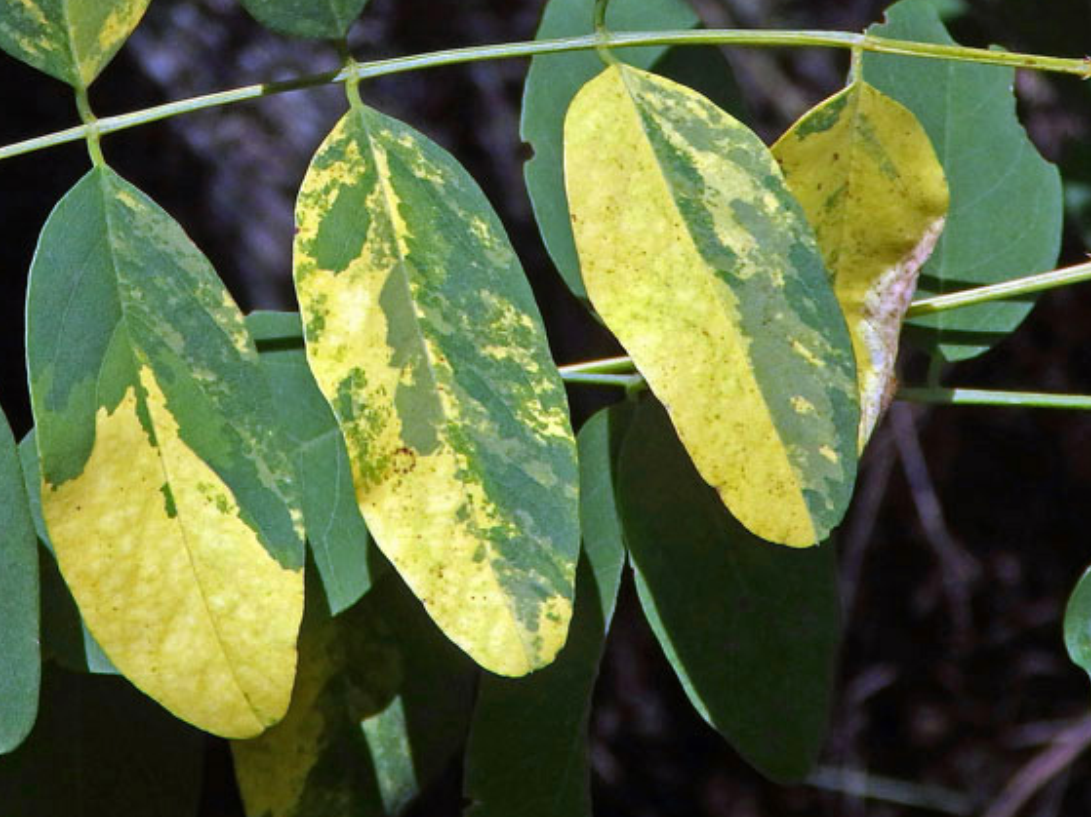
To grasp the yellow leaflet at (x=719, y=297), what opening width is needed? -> 1.5 cm
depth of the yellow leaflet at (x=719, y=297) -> 17.1 cm
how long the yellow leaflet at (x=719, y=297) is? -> 3.6 cm
